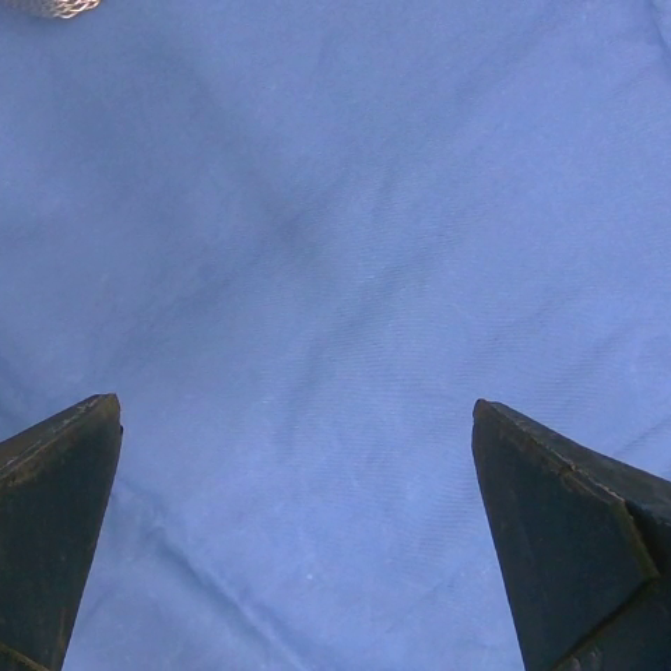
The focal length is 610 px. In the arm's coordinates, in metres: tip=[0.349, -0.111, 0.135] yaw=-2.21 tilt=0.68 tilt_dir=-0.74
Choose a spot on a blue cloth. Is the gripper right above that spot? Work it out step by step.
Blue cloth: pixel (306, 220)
Going straight down, the gripper lands at: (277, 330)
Error right in the image ≈ 0.013 m
Error up in the image ≈ 0.047 m
Image right, in the arm's axes = (cos(yaw), sin(yaw)) = (cos(-2.21), sin(-2.21)) = (-0.597, -0.803)
Image up, in the arm's axes = (-sin(yaw), cos(yaw)) = (0.803, -0.597)
Move = error right * image right + error up * image up = 0.013 * (-0.597, -0.803) + 0.047 * (0.803, -0.597) = (0.030, -0.038) m
Target = tip + move = (0.349, -0.111) + (0.030, -0.038) = (0.379, -0.149) m
Length of the move = sqrt(0.030^2 + (-0.038)^2) = 0.048 m
Lined up (within 0.02 m)? 0.048 >= 0.02, so no
